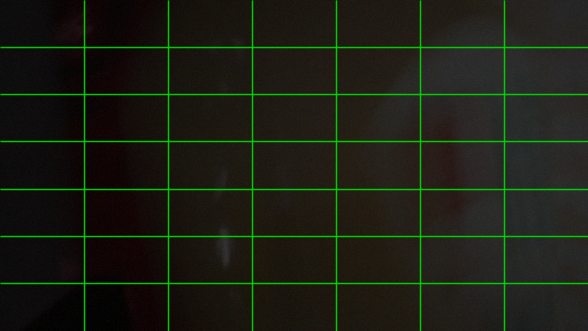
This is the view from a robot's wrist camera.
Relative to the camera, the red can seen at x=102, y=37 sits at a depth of 205 mm.
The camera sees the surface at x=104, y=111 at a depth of 208 mm.
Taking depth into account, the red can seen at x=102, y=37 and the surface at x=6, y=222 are 59 mm apart.
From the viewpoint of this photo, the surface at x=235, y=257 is 208 mm away.
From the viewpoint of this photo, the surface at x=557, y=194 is 237 mm away.
